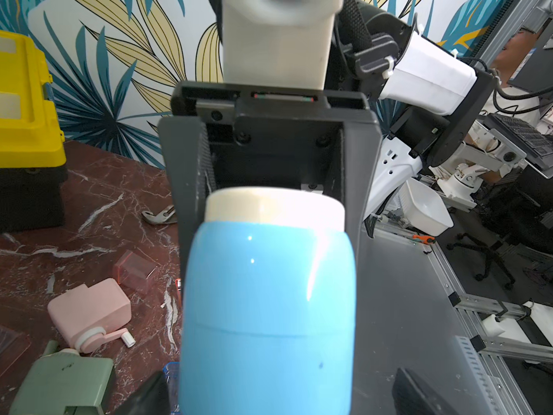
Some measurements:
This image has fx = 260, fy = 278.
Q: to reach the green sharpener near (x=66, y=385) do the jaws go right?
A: No
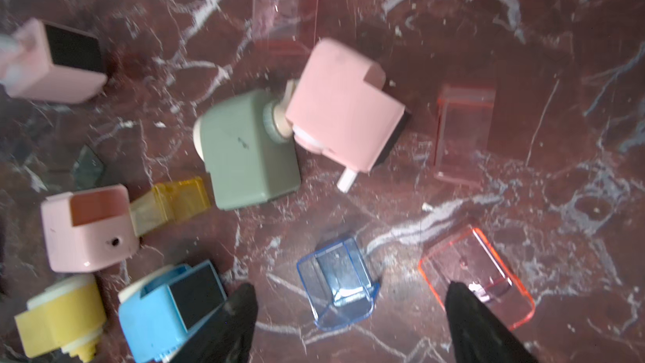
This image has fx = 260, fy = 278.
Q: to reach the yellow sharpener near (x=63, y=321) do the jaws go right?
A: No
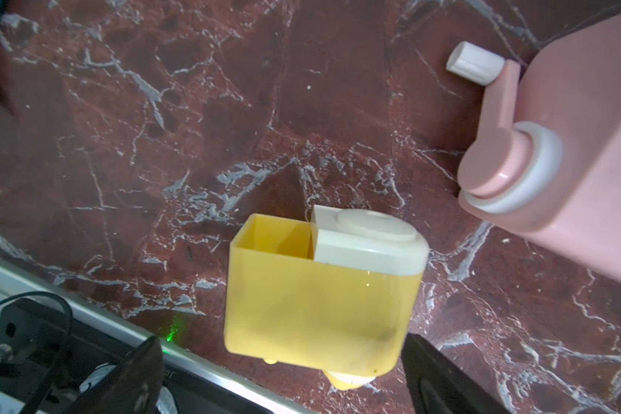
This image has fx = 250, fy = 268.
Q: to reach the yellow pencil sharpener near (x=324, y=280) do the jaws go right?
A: Yes
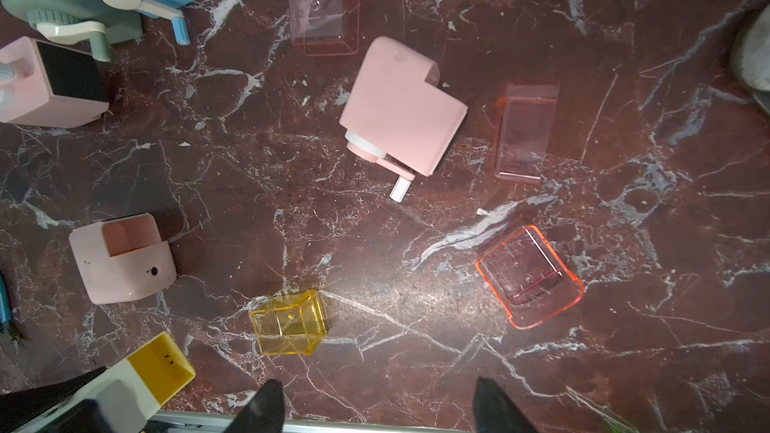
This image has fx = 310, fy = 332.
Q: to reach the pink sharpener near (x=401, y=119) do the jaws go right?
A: Yes
